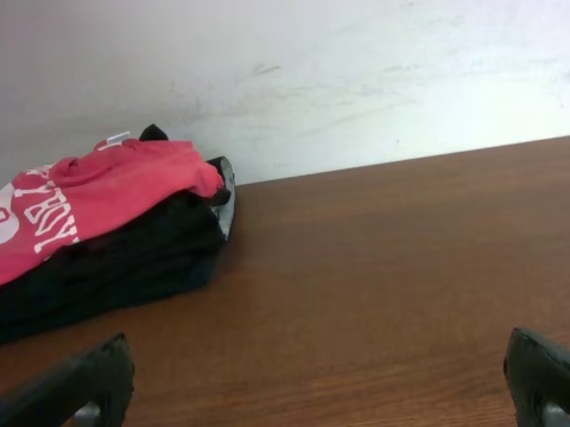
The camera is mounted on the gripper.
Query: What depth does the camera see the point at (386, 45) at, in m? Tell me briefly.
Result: The point at (386, 45) has a depth from the camera of 0.533m.
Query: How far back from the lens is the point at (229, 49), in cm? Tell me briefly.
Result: The distance between the lens and the point at (229, 49) is 54.2cm.
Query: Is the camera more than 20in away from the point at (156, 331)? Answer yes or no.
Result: No
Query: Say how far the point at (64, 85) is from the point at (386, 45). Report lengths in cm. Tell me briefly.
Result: Measured point to point, the point at (64, 85) and the point at (386, 45) are 45.8cm apart.
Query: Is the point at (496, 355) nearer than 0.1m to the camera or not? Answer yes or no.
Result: No
